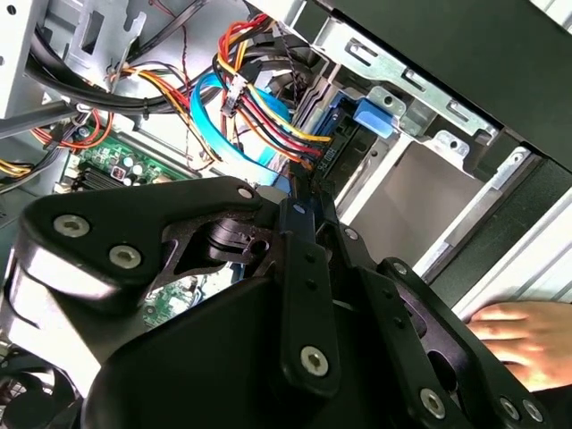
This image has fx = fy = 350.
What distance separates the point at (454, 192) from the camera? 7.9 inches
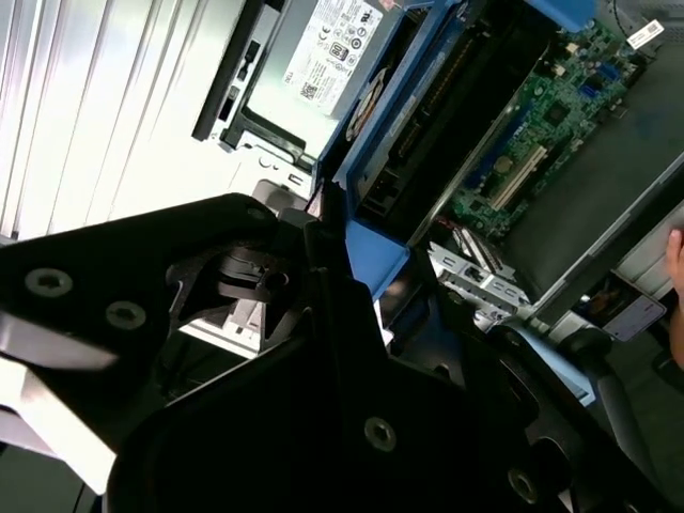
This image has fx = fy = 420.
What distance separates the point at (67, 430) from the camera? 2.4 inches
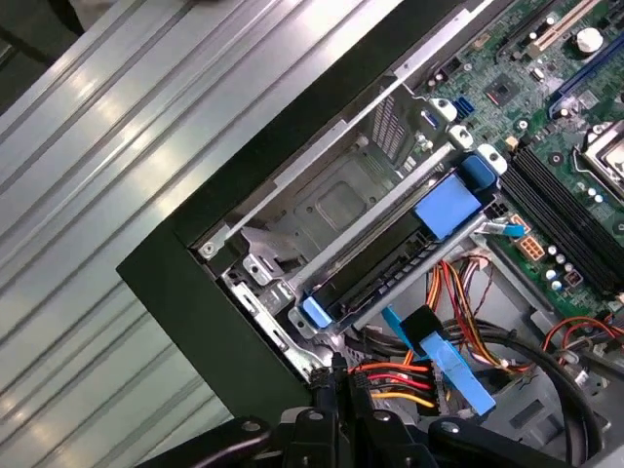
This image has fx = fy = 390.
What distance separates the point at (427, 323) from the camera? 5.8 inches
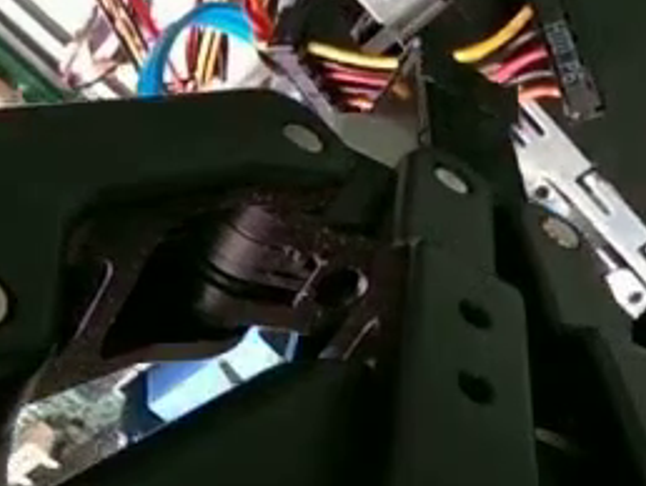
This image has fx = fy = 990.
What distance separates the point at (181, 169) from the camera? 3.9 inches
